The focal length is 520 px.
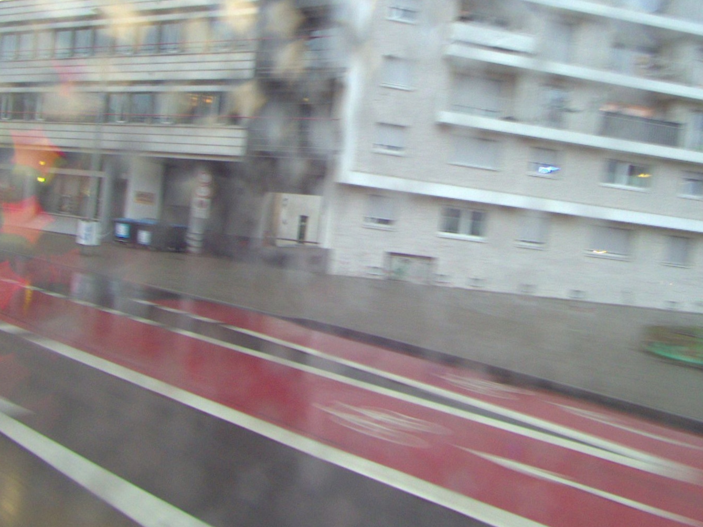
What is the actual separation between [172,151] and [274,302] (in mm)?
14188

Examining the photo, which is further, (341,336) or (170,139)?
(170,139)

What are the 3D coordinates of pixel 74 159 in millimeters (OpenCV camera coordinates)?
(-15119, -5520, 29343)

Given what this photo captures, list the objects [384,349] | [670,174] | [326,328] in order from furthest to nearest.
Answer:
[670,174], [326,328], [384,349]

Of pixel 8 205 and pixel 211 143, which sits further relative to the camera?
pixel 8 205

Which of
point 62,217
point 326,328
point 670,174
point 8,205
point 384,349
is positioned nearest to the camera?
point 384,349

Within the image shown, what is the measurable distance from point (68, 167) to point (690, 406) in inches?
1241

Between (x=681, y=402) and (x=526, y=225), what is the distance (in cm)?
1773

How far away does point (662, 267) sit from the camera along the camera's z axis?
939 inches

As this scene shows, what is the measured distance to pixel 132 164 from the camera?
27.7m

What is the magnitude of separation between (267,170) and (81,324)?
1765 centimetres

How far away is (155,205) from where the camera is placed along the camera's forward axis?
28.6m

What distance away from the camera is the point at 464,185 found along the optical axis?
73.7 feet

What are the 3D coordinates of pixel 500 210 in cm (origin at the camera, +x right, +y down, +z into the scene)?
(681, -233, 2318)

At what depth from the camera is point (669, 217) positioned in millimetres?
23138

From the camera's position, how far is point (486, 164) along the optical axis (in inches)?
893

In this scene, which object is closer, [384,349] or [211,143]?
[384,349]

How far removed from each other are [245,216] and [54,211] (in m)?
10.2

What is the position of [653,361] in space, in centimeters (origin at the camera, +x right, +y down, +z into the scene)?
(558, 173, 923)

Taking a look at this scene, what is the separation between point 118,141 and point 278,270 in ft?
36.7

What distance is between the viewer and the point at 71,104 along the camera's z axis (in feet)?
90.9

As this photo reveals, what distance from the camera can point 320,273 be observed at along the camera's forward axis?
22663 mm

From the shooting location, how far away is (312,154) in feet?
76.5
